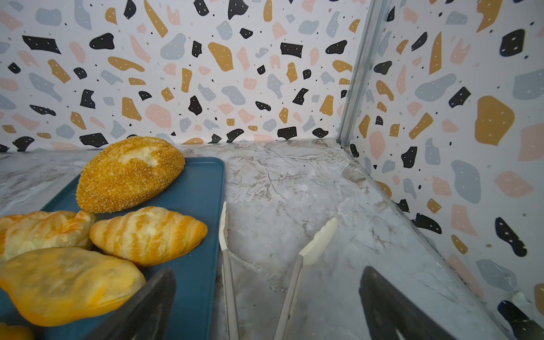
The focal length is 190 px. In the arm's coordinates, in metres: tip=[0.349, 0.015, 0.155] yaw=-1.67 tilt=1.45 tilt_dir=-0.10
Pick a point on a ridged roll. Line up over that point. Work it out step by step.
Ridged roll: at (147, 234)
Going straight down, the gripper lands: below the picture
Offset right in the picture ≈ -0.136 m
Offset up in the picture ≈ 0.097 m
Picture right, in the arm's axes = (cos(yaw), sin(yaw)) = (cos(-1.67), sin(-1.67)) = (-0.099, -0.995)
Picture up, in the arm's axes = (-sin(yaw), cos(yaw)) = (0.995, -0.099)
Move = offset right * picture right + offset up * picture up = -0.136 * (-0.099, -0.995) + 0.097 * (0.995, -0.099) = (0.110, 0.126) m
Target = tip + move = (0.349, 0.015) + (0.110, 0.126) = (0.459, 0.141) m
Distance to move = sqrt(0.110^2 + 0.126^2) = 0.167 m
Lined up to begin with (within 0.02 m)? 0.167 >= 0.02, so no
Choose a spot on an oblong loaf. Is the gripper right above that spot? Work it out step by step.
Oblong loaf: at (64, 285)
Going straight down, the gripper lands: below the picture
Offset right in the picture ≈ -0.187 m
Offset up in the picture ≈ 0.043 m
Picture right, in the arm's axes = (cos(yaw), sin(yaw)) = (cos(-1.67), sin(-1.67)) = (-0.099, -0.995)
Picture up, in the arm's axes = (-sin(yaw), cos(yaw)) = (0.995, -0.099)
Move = offset right * picture right + offset up * picture up = -0.187 * (-0.099, -0.995) + 0.043 * (0.995, -0.099) = (0.061, 0.182) m
Target = tip + move = (0.349, 0.015) + (0.061, 0.182) = (0.410, 0.197) m
Distance to move = sqrt(0.061^2 + 0.182^2) = 0.192 m
Lined up (within 0.02 m)? 0.192 >= 0.02, so no
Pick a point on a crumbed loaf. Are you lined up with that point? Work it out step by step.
Crumbed loaf: at (129, 173)
Going straight down, the gripper lands: below the picture
Offset right in the picture ≈ -0.192 m
Offset up in the picture ≈ 0.174 m
Picture right, in the arm's axes = (cos(yaw), sin(yaw)) = (cos(-1.67), sin(-1.67)) = (-0.099, -0.995)
Picture up, in the arm's axes = (-sin(yaw), cos(yaw)) = (0.995, -0.099)
Move = offset right * picture right + offset up * picture up = -0.192 * (-0.099, -0.995) + 0.174 * (0.995, -0.099) = (0.192, 0.174) m
Target = tip + move = (0.349, 0.015) + (0.192, 0.174) = (0.541, 0.189) m
Distance to move = sqrt(0.192^2 + 0.174^2) = 0.259 m
Lined up (within 0.02 m)? 0.259 >= 0.02, so no
